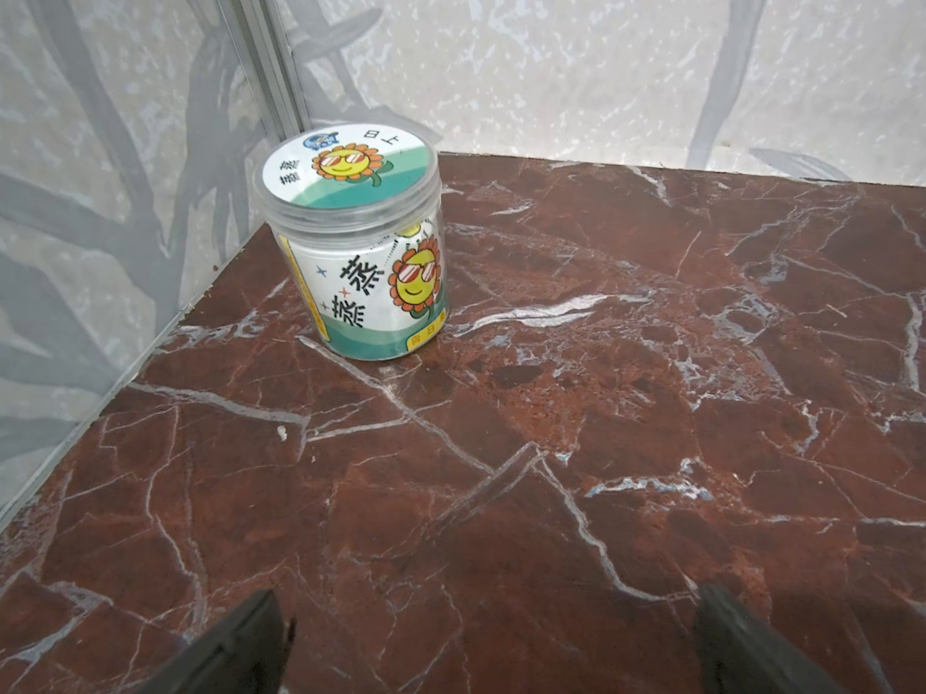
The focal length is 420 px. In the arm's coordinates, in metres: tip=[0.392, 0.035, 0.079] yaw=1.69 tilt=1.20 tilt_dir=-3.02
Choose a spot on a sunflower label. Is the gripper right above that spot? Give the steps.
Sunflower label: pixel (365, 257)
Spot straight below the gripper: (488, 668)
Error right in the picture ~ -0.052 m
Error up in the picture ~ 0.134 m
Picture right, in the arm's axes = (cos(yaw), sin(yaw)) = (cos(1.69), sin(1.69)) = (-0.119, 0.993)
Picture up, in the arm's axes = (-sin(yaw), cos(yaw)) = (-0.993, -0.119)
Move = error right * picture right + error up * picture up = -0.052 * (-0.119, 0.993) + 0.134 * (-0.993, -0.119) = (-0.127, -0.068) m
Goal = tip + move = (0.392, 0.035) + (-0.127, -0.068) = (0.265, -0.033) m
Distance to move = sqrt((-0.127)**2 + (-0.068)**2) = 0.144 m
Lined up (within 0.02 m)? 0.144 >= 0.02, so no
